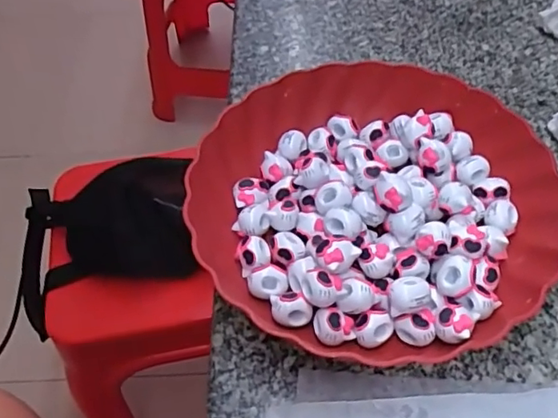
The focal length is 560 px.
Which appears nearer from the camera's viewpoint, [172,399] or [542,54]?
[542,54]

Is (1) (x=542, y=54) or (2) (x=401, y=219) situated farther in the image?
(1) (x=542, y=54)

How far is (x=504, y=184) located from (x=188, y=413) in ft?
3.081

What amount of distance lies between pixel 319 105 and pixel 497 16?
25.9cm

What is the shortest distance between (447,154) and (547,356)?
0.151m

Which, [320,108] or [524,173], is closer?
[524,173]

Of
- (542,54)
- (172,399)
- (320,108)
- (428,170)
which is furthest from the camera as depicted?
(172,399)

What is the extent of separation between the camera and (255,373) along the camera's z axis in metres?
0.342

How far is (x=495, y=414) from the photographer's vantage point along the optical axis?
314mm

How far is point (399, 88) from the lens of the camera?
446mm

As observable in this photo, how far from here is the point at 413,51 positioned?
0.542 metres

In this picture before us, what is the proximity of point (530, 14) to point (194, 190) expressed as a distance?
1.363 ft

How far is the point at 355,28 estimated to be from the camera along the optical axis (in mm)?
571

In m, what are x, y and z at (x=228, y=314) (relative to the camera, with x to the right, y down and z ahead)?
(-0.033, 0.070, 0.368)

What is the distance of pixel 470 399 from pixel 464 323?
46 millimetres

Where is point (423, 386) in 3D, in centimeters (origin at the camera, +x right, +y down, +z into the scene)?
(8.7, 10.7, 33.0)

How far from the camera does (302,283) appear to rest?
0.349 metres

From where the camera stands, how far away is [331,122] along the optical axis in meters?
0.447

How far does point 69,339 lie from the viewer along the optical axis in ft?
2.147

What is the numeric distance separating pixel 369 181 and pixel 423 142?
61mm

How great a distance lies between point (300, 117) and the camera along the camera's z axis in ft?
1.466

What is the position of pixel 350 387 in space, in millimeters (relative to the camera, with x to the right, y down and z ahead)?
(43, 107, 330)

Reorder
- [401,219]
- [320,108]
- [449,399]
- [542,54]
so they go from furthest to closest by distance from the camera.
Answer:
1. [542,54]
2. [320,108]
3. [401,219]
4. [449,399]
